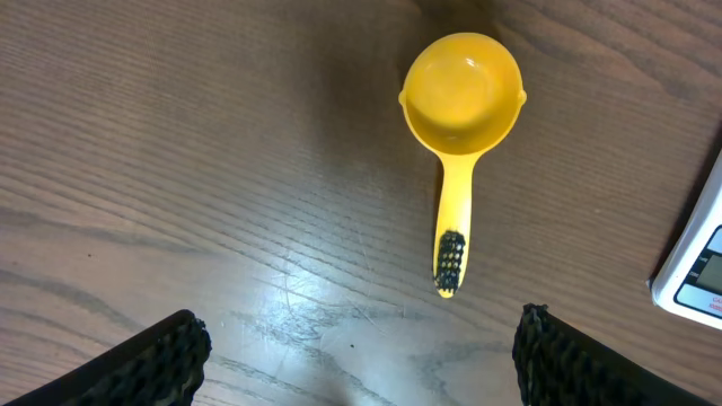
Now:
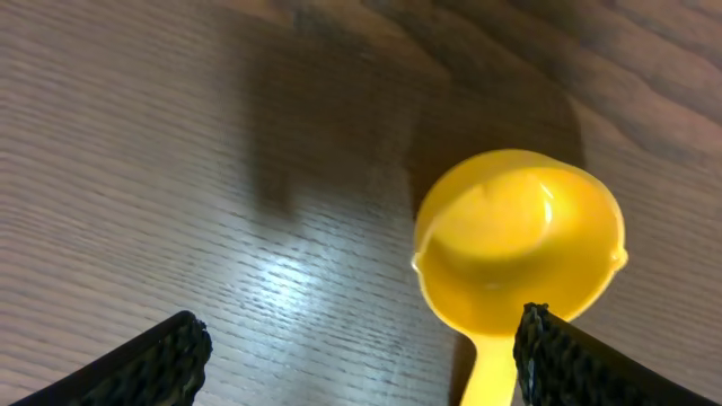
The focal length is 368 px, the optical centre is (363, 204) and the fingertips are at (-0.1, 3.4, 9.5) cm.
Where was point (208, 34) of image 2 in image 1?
out of view
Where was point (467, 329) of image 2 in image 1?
[437, 150]
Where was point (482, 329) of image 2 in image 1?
[446, 151]
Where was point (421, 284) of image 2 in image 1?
[405, 113]
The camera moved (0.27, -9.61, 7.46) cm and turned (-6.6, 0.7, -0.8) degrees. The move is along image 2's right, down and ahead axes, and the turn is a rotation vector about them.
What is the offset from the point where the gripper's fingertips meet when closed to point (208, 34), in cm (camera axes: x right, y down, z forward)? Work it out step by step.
Same point in image 1: out of view, so can't triangulate
Estimated depth ≈ 12.7 cm
Right of the camera = (x - centre x) × depth / focal length = (208 - 363) × 12.7 / 368 = -5.3 cm
Down from the camera = (y - centre y) × depth / focal length = (34 - 204) × 12.7 / 368 = -5.9 cm
Offset = (right, down, depth) - fingertips = (-5.3, -5.9, 12.7) - (-0.1, 3.4, 9.5) = (-5.2, -9.3, 3.2) cm
Is that point where the fingertips would close? no
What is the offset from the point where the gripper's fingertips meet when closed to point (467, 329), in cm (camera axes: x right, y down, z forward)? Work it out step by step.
Same point in image 1: (437, 150)
Lens distortion: small
Corrected for the turn = (437, 150) rotated by (6.6, -0.7, 0.8) degrees = (435, 107)
Disparity in y = 107 - 329 = -222 px
Pixels from centre = 107 - 204 = -97 px
Depth = (focal length × move down - pixels from centre × move ahead) / disparity = (368 × (-9.61) - (-97) × 7.46) / (-222) = (-3536.48 - (-723.62)) / (-222) = -2812.86 / (-222) = 12.7 cm
Right of the camera = (x - centre x) × depth / focal length = (467 - 363) × 12.7 / 368 = 3.6 cm
Down from the camera = (y - centre y) × depth / focal length = (329 - 204) × 12.7 / 368 = 4.3 cm
Offset = (right, down, depth) - fingertips = (3.6, 4.3, 12.7) - (-0.1, 3.4, 9.5) = (3.7, 0.9, 3.2) cm
Is that point where the fingertips would close? no
